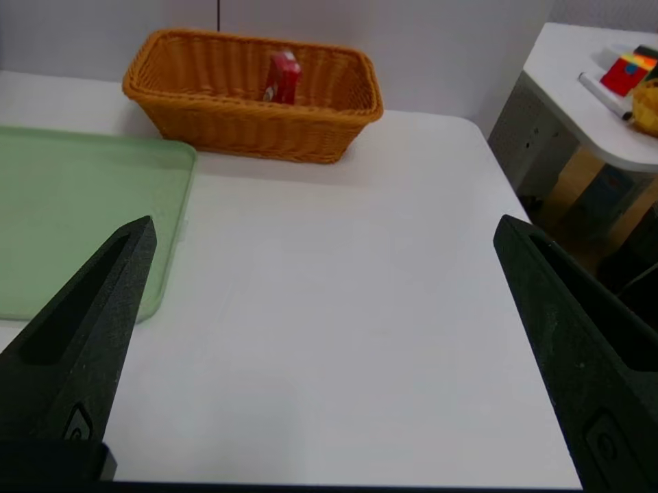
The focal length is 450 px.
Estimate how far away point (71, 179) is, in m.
0.48
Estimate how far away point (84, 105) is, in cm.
58.6
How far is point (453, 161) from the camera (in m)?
0.59
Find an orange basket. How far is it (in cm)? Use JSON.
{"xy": [195, 79], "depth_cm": 62.3}
